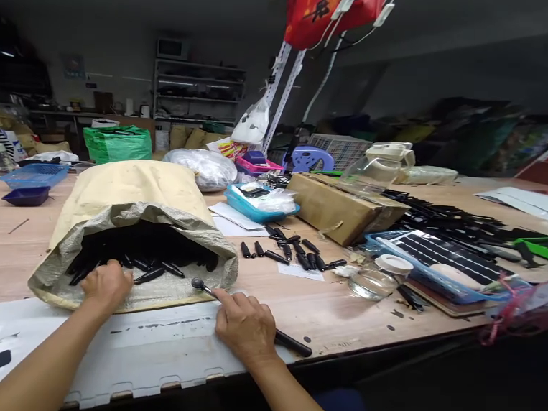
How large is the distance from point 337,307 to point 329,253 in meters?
0.23

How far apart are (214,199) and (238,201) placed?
14.6 centimetres

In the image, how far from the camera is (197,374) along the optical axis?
293 mm

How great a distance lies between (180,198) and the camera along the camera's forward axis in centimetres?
54.6

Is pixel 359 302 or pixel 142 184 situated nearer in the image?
pixel 142 184

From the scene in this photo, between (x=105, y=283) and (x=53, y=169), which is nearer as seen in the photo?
(x=105, y=283)

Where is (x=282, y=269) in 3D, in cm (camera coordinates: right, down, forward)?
(1.9, 22.1, 62.1)

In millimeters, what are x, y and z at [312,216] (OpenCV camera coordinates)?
(121, 54, 911)

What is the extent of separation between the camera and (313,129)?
16.392 ft

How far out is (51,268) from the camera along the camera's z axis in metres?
0.29

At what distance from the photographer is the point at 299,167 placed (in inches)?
78.79

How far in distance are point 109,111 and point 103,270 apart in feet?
16.02

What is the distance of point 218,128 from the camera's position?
12.082 feet

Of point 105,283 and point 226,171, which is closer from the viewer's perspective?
point 105,283

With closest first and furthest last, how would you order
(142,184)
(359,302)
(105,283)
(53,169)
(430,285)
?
1. (105,283)
2. (142,184)
3. (359,302)
4. (430,285)
5. (53,169)

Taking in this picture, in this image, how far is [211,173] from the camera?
93.5 centimetres

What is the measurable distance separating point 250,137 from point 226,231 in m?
0.85

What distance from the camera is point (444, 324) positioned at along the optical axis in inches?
23.78

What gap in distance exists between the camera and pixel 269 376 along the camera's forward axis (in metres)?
0.31

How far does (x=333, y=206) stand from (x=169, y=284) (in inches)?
23.77

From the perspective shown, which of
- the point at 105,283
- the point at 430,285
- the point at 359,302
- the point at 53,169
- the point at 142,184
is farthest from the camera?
the point at 53,169

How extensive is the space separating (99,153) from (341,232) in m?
1.24

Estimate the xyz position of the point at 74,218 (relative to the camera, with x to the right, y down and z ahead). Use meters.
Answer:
(-0.415, 0.032, 0.368)
